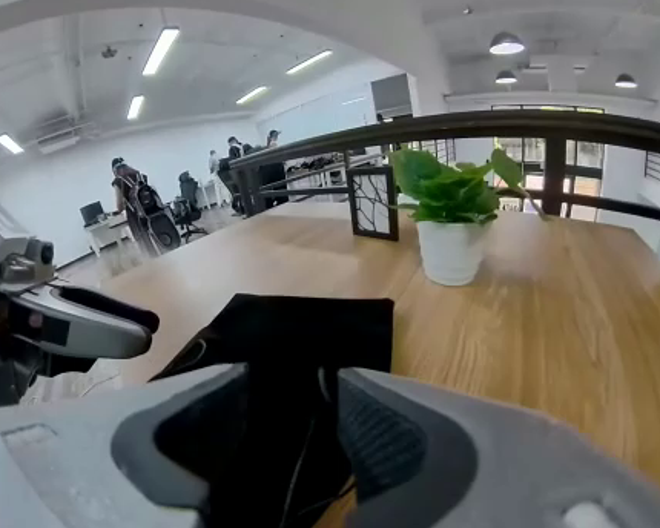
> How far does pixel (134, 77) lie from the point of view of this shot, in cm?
251.7 cm
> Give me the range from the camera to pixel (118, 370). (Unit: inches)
8.7 in
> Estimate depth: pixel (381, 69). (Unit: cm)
381.2 cm
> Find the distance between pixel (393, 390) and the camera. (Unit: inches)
3.0 in
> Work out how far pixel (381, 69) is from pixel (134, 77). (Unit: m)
4.733 m
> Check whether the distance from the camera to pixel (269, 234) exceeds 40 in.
Nope
